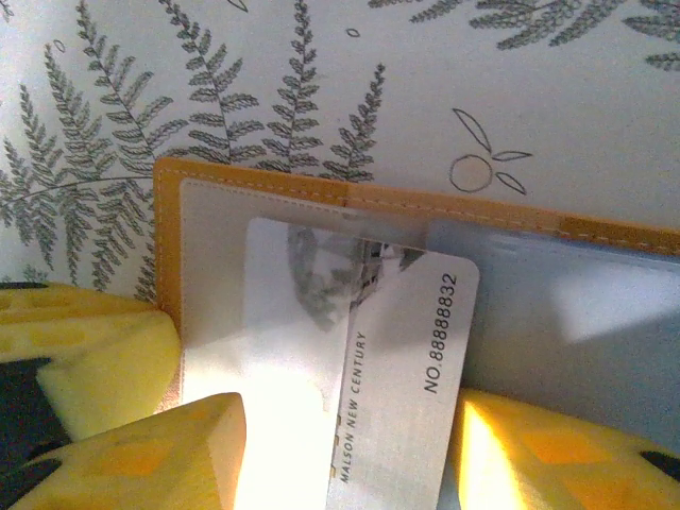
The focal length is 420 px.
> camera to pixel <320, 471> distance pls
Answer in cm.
Its depth is about 10 cm.
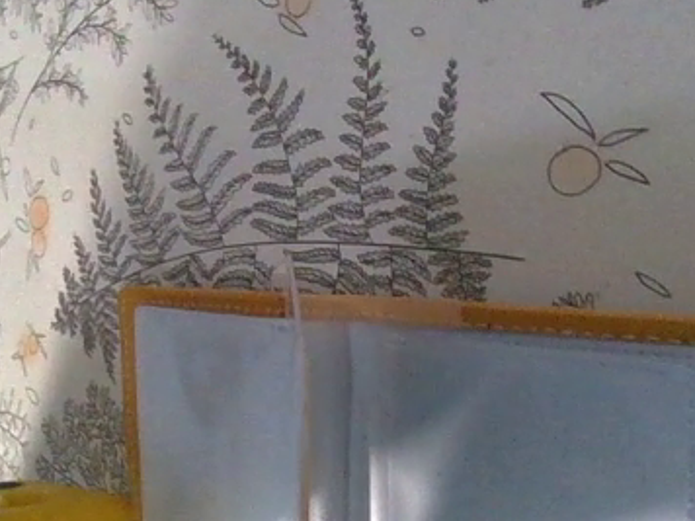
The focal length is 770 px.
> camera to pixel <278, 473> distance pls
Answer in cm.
Its depth is about 15 cm.
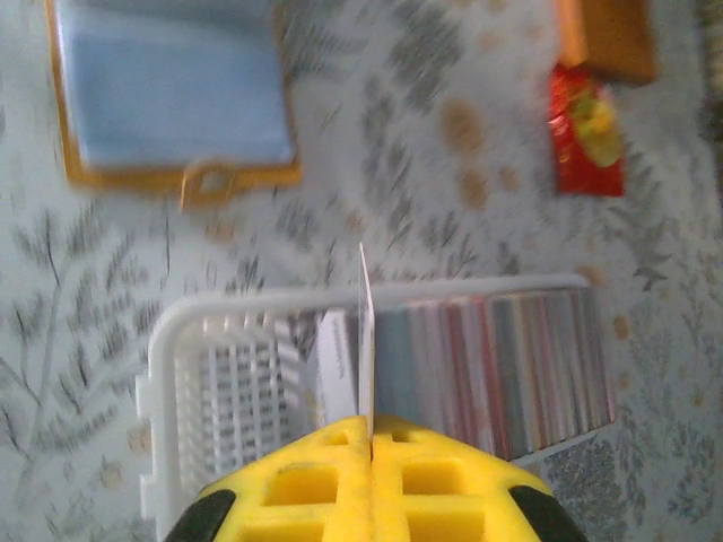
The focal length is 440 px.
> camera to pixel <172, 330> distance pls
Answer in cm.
Its depth is about 20 cm.
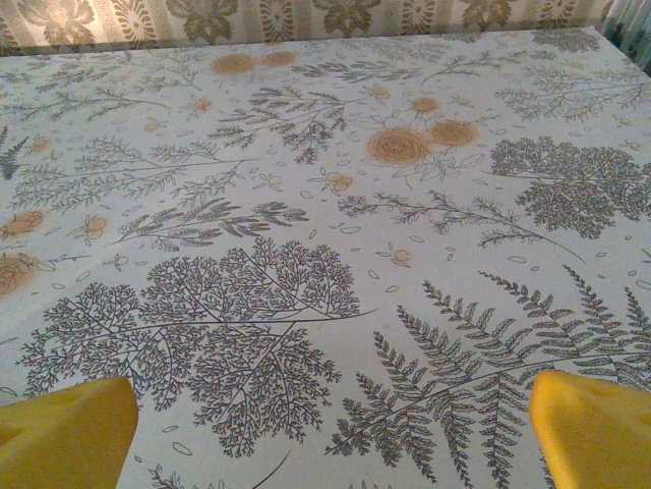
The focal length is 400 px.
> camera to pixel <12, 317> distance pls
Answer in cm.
Its depth is about 19 cm.
